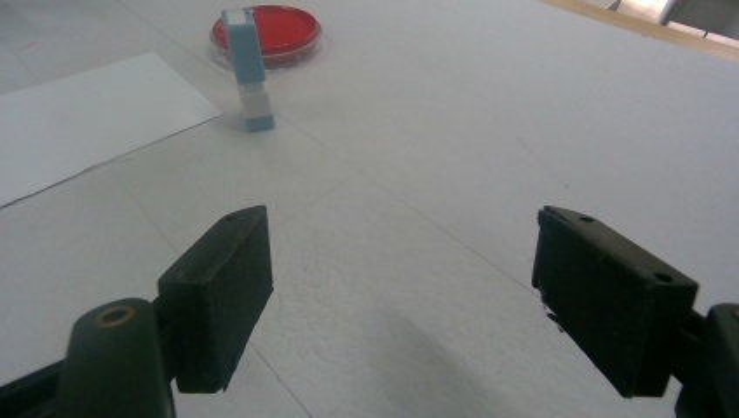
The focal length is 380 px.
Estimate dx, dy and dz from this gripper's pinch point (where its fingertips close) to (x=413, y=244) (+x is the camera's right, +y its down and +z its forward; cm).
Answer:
(1.1, 0.7, 5.5)

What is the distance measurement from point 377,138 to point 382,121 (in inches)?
0.67

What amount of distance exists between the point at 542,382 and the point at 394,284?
0.205ft

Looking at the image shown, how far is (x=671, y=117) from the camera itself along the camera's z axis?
243 mm

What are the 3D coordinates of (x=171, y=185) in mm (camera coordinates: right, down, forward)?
(-97, -12, 187)

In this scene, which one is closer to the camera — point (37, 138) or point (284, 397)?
point (284, 397)

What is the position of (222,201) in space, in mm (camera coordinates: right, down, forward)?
(-70, -4, 181)

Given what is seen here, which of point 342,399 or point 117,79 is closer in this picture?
point 342,399

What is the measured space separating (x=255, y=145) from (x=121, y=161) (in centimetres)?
6.9

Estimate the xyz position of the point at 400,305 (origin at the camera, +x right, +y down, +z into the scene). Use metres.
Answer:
(0.013, 0.038, 0.148)

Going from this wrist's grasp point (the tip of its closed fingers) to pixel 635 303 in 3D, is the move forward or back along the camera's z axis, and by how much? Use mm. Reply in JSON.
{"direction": "back", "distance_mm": 44}

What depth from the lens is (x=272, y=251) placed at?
16.2 centimetres

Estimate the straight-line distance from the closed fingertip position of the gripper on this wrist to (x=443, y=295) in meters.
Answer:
0.052

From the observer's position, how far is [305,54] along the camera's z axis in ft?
0.897

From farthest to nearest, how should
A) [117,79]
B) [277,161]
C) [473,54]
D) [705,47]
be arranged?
[705,47] → [473,54] → [117,79] → [277,161]

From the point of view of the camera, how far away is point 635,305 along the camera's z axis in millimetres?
69

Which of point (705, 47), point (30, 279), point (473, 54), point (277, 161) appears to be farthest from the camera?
point (705, 47)

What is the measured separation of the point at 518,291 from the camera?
15.4 cm

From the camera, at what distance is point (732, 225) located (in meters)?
0.185

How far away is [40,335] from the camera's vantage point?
135 mm

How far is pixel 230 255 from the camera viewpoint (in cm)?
7.6

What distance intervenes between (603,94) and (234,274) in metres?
0.278

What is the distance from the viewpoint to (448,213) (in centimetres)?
18.1

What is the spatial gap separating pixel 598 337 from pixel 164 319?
8.5cm

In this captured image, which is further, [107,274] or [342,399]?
[107,274]

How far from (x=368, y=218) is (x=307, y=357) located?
0.068 metres

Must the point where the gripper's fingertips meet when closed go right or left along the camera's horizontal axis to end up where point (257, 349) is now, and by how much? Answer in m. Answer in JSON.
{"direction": "left", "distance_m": 0.049}
